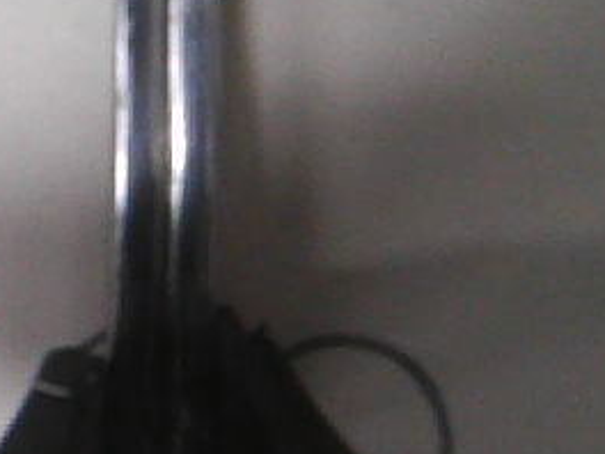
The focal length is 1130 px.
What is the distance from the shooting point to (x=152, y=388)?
0.12 m

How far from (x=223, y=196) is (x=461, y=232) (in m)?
0.03

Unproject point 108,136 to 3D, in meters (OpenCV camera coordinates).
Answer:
(-0.021, -0.010, 0.122)

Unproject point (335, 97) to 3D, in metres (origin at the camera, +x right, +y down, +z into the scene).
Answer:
(0.004, -0.014, 0.120)

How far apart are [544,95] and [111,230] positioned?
1.89 inches

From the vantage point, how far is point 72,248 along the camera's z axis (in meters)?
0.13

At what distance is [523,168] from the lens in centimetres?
12.2

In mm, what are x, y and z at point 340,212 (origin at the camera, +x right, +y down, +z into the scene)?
(4, -2, 124)

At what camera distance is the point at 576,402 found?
0.424ft

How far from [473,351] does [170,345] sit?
3.3 centimetres

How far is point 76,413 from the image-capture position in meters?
0.10

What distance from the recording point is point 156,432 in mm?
125

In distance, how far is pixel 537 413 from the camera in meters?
0.13

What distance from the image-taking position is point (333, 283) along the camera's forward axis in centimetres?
12.6

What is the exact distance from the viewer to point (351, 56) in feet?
0.39

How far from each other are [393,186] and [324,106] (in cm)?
1.1
